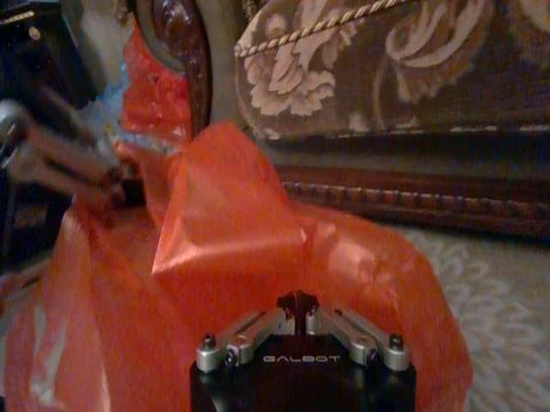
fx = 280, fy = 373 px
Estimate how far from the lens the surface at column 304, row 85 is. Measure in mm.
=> 525 millimeters
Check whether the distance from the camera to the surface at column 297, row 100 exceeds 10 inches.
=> yes
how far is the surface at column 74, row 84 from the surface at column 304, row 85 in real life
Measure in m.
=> 1.847 meters
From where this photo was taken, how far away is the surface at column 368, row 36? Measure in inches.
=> 17.8 inches
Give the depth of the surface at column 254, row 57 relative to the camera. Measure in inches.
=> 22.1 inches
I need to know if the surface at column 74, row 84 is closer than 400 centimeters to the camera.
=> yes
